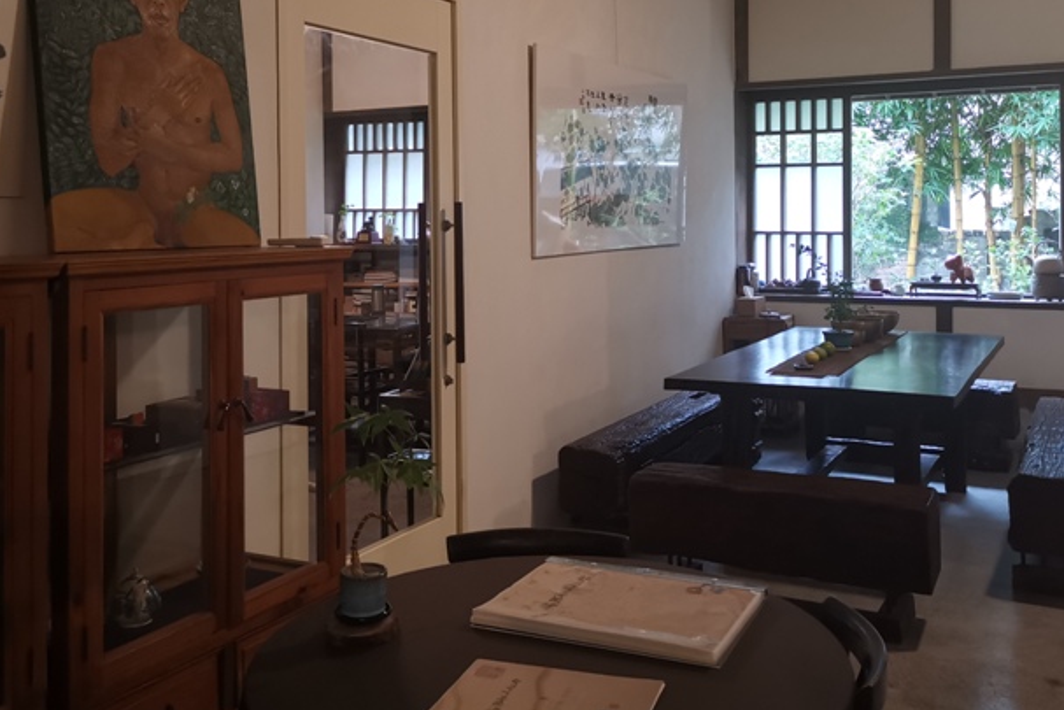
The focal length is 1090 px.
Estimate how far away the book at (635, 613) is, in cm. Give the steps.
Endpoints: (500, 591), (743, 632)
Real size ~ 34.1 cm
Size in the image = sqrt((743 - 500)**2 + (632 - 591)**2) = 246 px
Distance from the camera = focal length * real size / size in the image = 1090 * 34.1 / 246 = 151.1 cm
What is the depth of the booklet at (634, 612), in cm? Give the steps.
Endpoints: (501, 591), (745, 630)
Real size ~ 34.2 cm
Size in the image = sqrt((745 - 501)**2 + (630 - 591)**2) = 247 px
Distance from the camera = focal length * real size / size in the image = 1090 * 34.2 / 247 = 150.9 cm
